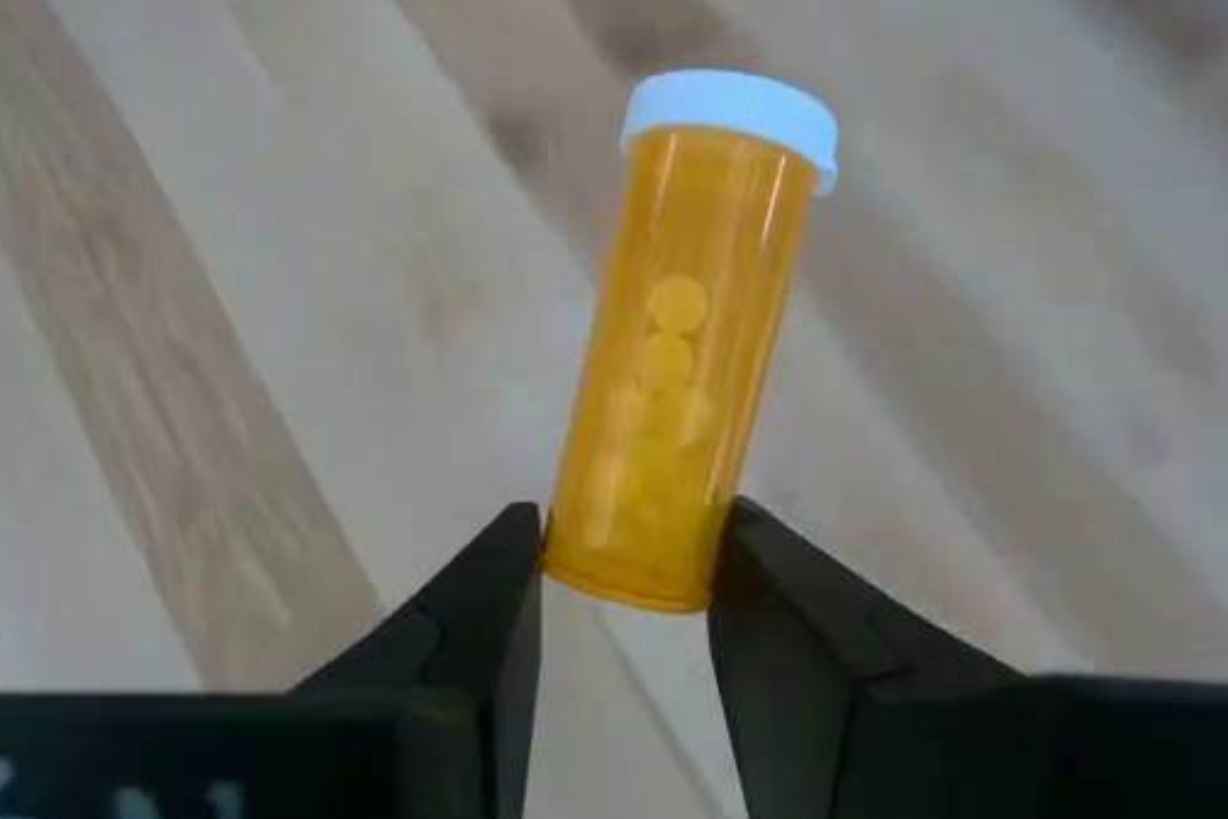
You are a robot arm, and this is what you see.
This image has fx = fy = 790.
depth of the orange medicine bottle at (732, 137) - 9.4 centimeters
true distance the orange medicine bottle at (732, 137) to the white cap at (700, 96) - 0.7 centimeters
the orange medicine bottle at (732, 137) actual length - 6.5 centimeters
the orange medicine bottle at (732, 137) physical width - 2.2 centimeters
